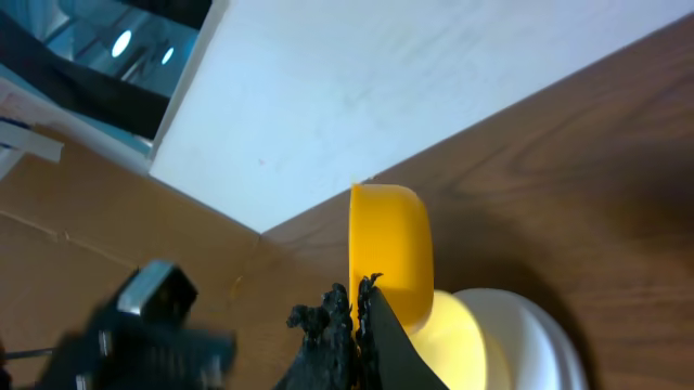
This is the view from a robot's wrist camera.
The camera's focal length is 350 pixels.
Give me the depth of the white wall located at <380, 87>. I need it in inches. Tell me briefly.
It's roughly 19.2 inches from the lens.
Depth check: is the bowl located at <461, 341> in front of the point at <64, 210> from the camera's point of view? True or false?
True.
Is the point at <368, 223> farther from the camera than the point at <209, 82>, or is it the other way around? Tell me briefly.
It's the point at <209, 82>.
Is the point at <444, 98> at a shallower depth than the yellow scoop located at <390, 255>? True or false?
False.
